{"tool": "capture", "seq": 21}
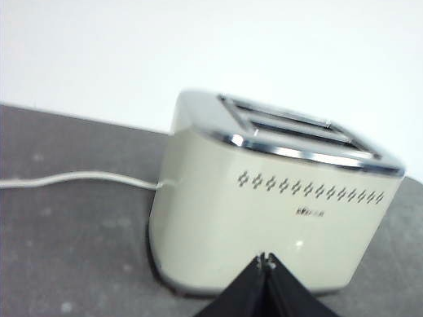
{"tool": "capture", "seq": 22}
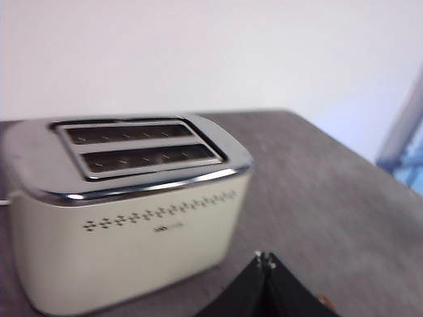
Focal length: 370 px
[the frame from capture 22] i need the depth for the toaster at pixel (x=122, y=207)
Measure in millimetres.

343

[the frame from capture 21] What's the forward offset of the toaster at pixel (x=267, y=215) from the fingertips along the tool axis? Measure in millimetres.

197

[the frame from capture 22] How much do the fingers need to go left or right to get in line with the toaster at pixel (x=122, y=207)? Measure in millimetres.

left: 133

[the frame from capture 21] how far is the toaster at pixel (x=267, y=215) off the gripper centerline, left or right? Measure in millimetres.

right: 2

